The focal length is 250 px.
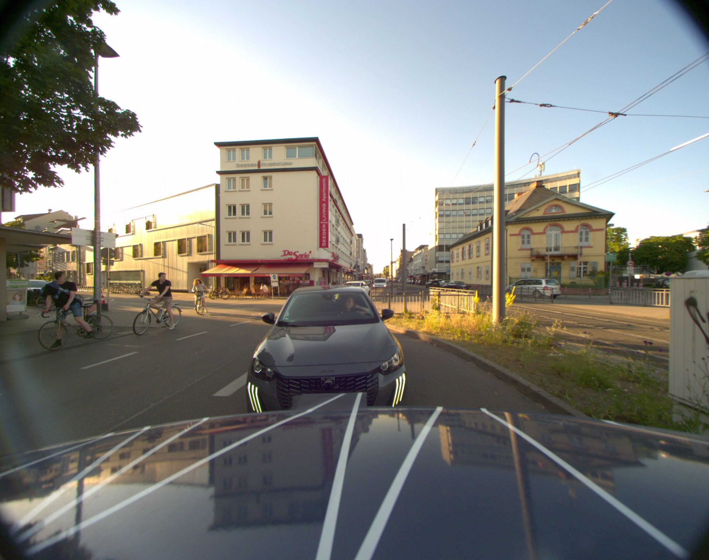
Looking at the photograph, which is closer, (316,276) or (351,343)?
(351,343)

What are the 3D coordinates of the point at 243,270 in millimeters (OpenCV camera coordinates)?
(-10750, -1204, 23885)

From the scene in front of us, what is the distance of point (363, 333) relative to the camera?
3.27 meters

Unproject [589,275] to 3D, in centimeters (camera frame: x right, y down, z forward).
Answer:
(2511, -76, 2674)

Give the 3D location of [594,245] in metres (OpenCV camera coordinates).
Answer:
(27.40, -4.25, 28.58)

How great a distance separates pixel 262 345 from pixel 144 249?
136ft

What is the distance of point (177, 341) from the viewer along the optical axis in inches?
275

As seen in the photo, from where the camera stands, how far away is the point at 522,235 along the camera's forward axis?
31160 mm

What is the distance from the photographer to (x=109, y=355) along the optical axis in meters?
5.88

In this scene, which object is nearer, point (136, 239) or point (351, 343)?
point (351, 343)

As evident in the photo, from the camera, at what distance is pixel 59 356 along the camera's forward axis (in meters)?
5.88

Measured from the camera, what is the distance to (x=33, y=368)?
5.11 metres

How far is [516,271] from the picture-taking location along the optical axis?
103ft

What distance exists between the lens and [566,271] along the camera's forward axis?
29605 millimetres

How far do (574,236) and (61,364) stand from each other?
133 feet

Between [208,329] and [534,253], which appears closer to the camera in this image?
[208,329]

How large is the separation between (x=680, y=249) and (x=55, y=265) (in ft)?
503

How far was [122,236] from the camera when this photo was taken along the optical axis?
36.5 m

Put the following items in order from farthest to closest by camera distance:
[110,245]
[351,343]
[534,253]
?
[534,253]
[110,245]
[351,343]

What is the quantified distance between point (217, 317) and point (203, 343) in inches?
191

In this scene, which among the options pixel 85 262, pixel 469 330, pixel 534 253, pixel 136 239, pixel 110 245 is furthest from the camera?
pixel 85 262

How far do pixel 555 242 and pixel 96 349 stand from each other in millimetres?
39474

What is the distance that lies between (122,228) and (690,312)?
51.5 metres
